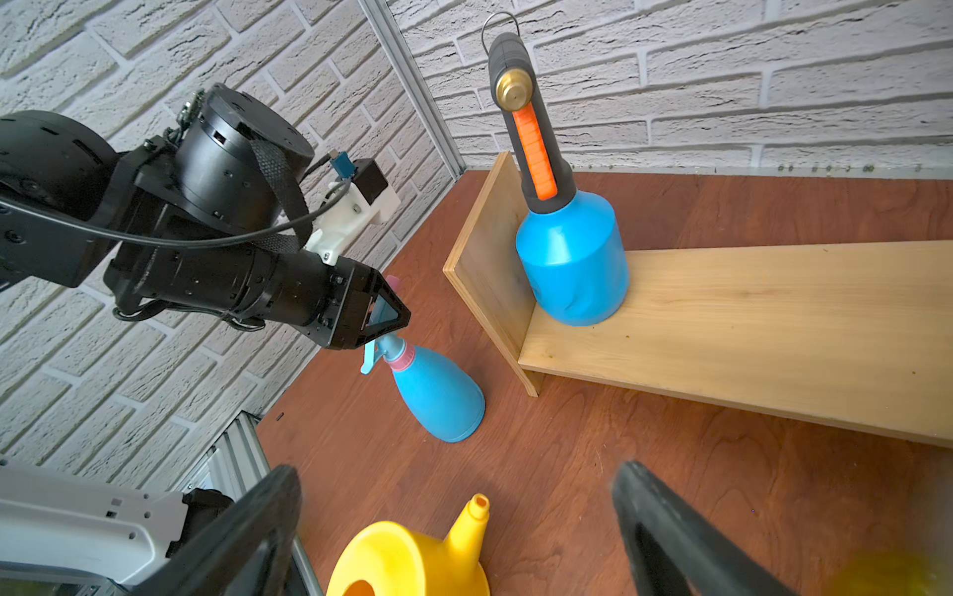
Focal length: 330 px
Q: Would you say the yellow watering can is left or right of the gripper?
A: left
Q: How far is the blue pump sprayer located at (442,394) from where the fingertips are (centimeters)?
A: about 29.4 cm
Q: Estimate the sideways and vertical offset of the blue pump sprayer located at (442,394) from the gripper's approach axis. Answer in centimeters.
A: 2.3 cm to the left and 18.0 cm down
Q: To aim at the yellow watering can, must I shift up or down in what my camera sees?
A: down
